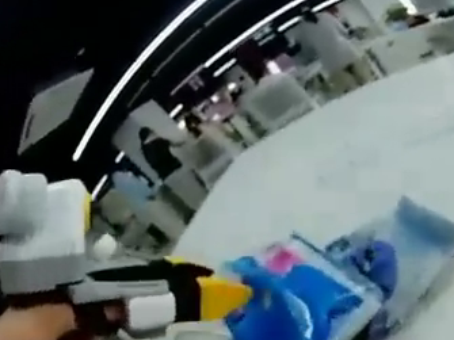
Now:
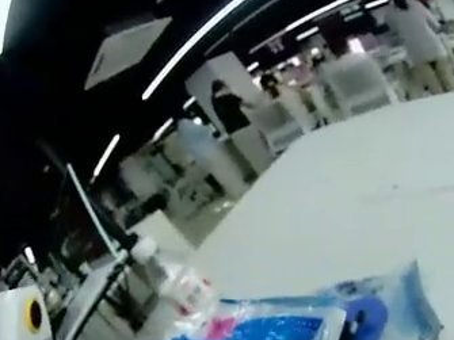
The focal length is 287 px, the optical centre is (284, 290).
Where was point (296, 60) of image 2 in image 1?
[215, 97]
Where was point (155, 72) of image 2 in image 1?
[83, 129]
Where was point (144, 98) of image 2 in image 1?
[75, 158]
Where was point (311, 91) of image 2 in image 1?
[234, 123]
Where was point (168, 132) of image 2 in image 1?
[104, 191]
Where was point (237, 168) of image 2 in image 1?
[176, 212]
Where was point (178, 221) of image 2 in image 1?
hidden
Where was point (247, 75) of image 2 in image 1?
[170, 120]
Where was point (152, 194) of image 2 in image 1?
hidden
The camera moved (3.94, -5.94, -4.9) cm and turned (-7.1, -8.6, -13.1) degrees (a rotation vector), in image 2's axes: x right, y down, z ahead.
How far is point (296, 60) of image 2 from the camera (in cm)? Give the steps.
In image 1: (215, 97)
Lens distortion: too large to triangulate
Depth by eye: about 256.0 cm
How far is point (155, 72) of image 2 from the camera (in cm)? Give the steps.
In image 1: (83, 129)
Lens distortion: too large to triangulate
Depth by eye: about 323.9 cm
